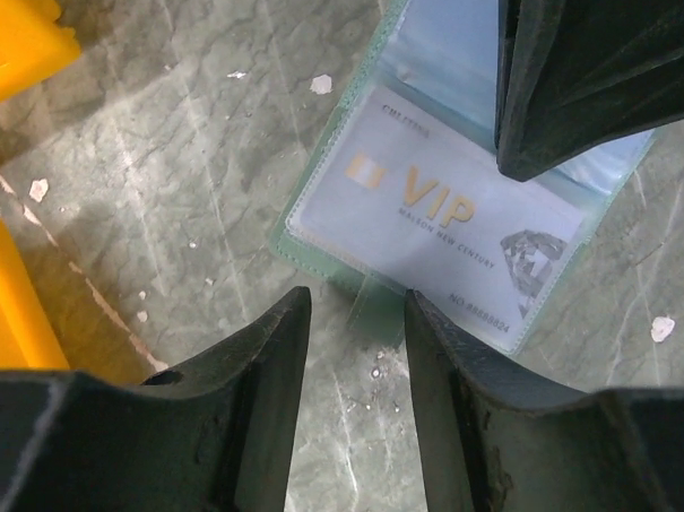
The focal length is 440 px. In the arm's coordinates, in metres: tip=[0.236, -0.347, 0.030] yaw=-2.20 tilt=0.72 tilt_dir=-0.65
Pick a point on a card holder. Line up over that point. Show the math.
Card holder: at (403, 204)
Going straight down, the gripper lands at: (364, 290)
Error right in the picture: about 0.013 m
Error up in the picture: about 0.031 m
Picture right, in the arm's axes = (cos(yaw), sin(yaw)) = (cos(-2.20), sin(-2.20)) = (-0.589, -0.808)
Picture up, in the arm's axes = (-sin(yaw), cos(yaw)) = (0.808, -0.589)
Move = error right * picture right + error up * picture up = 0.013 * (-0.589, -0.808) + 0.031 * (0.808, -0.589) = (0.017, -0.029) m
Goal = tip + move = (0.236, -0.347) + (0.017, -0.029) = (0.253, -0.376) m
Length of the move = sqrt(0.017^2 + (-0.029)^2) = 0.034 m
Lined up already (within 0.02 m)? 0.034 >= 0.02, so no
